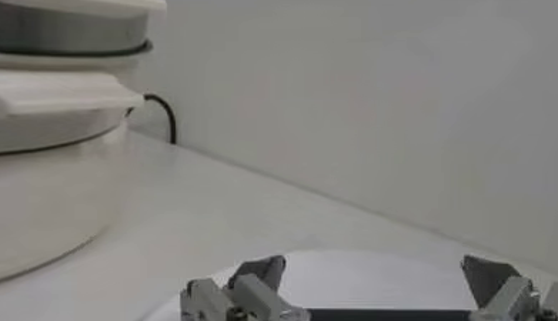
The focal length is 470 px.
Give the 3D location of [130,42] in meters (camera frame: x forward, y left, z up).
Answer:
(0.333, 0.098, 0.080)

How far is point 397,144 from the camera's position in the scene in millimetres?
499

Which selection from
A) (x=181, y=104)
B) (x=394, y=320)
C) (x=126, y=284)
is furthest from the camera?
(x=181, y=104)

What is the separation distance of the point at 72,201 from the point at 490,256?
15.19 inches

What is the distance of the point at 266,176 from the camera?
1.908 ft

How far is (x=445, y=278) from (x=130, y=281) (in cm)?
24.1

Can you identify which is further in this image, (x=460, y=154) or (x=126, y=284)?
(x=460, y=154)

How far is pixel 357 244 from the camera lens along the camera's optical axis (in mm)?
449

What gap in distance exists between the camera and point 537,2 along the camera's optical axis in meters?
0.408

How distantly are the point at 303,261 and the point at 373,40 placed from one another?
10.13 inches

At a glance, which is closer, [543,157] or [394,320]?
[394,320]

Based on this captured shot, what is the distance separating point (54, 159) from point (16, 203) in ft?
0.106

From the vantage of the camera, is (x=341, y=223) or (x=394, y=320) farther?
(x=341, y=223)

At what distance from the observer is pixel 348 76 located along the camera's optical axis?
1.676 feet

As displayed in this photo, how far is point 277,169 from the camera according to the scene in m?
0.573

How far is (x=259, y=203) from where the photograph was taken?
0.501 m

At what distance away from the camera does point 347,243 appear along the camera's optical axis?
0.448 meters

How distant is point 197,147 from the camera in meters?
0.623

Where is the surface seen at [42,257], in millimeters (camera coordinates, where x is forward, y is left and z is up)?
(330, 151, -63)

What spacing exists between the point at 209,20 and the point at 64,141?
31.4cm

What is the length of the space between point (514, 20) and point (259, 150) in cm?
32.1

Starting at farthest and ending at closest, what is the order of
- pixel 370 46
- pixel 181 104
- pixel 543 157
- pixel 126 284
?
pixel 181 104
pixel 370 46
pixel 543 157
pixel 126 284

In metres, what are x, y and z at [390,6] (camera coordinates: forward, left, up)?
(0.477, -0.117, 0.162)
